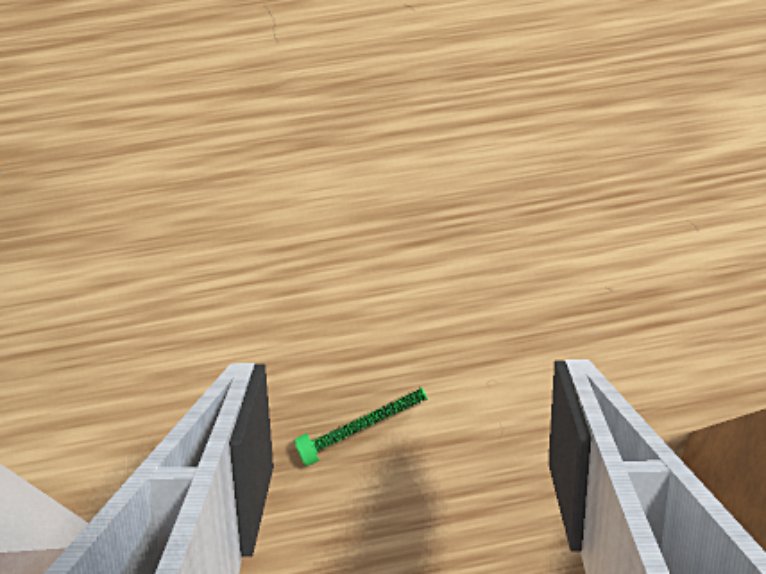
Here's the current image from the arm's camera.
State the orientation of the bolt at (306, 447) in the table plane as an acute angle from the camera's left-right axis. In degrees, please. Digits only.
25
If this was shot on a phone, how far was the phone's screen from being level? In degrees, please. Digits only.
15
